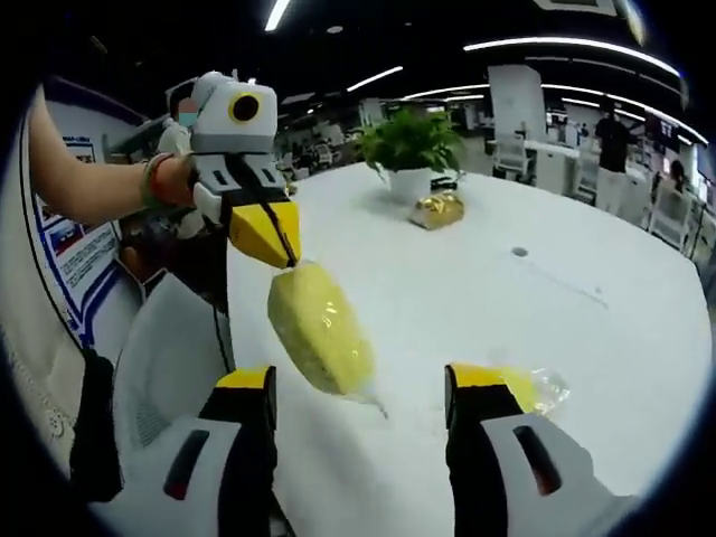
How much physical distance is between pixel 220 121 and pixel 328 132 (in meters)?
5.93

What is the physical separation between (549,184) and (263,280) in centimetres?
320.0

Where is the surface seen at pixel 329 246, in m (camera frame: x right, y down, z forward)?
(-0.083, -0.049, 0.640)

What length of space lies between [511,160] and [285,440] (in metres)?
3.58

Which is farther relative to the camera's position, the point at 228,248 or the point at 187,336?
the point at 228,248

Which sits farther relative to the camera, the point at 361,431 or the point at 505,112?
the point at 505,112

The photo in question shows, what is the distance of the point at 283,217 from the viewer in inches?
5.74

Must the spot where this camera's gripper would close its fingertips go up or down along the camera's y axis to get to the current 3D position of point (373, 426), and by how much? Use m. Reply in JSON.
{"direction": "down", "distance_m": 0.132}

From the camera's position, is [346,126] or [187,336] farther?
[346,126]

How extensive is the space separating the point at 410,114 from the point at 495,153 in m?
2.99

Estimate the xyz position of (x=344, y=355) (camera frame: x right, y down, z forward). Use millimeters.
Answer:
(-10, 55, 136)

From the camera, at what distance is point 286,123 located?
494.4 cm

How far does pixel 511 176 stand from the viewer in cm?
261.7

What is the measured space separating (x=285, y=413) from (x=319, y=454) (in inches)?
3.00

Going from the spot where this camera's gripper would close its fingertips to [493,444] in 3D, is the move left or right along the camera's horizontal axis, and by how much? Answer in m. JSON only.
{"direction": "right", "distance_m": 0.027}

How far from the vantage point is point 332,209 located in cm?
91.2

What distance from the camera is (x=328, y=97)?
4.75 meters

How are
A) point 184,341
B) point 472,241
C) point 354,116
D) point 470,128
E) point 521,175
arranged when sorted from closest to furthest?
point 184,341, point 472,241, point 521,175, point 470,128, point 354,116

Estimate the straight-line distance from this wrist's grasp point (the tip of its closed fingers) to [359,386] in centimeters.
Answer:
2.5

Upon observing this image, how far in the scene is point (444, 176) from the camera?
1005 mm

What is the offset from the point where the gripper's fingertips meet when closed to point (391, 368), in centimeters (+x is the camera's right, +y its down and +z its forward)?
(3.0, 8.4, 16.6)

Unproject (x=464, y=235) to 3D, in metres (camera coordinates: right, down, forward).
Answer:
(0.265, -0.074, 0.554)

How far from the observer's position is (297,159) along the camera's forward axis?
5194mm

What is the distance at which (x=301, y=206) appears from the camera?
1067 mm

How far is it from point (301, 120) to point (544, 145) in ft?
17.16

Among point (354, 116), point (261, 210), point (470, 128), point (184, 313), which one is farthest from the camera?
point (354, 116)

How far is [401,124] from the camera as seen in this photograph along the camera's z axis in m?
0.64
